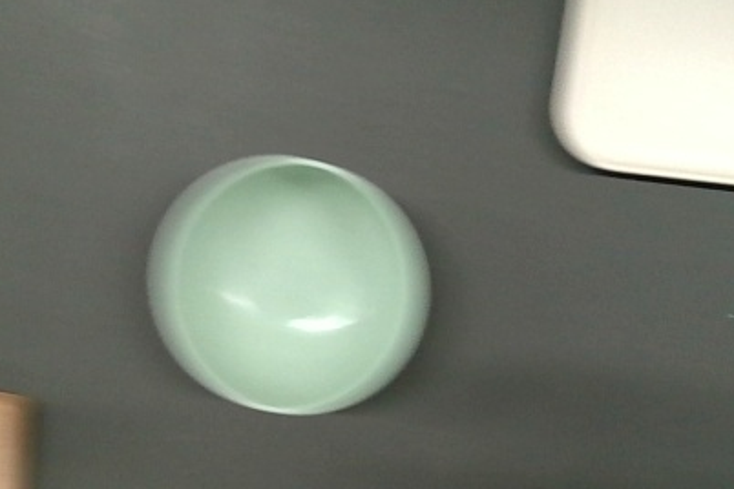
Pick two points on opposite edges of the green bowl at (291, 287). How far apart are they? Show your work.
Actual size ≈ 13.5 cm
Opposite edges: (258, 407), (319, 162)
Size in pixels = √((319 − 258)² + (407 − 162)²) = 252 px
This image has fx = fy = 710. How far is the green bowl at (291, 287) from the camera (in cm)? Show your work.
Depth = focal length × actual size / size in pixels = 710 × 13.5 / 252 = 38.0 cm
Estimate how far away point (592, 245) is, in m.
0.416
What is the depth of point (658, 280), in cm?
41.8
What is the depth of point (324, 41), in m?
0.399
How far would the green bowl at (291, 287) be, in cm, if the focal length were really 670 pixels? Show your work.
Depth = focal length × actual size / size in pixels = 670 × 13.5 / 252 = 35.9 cm
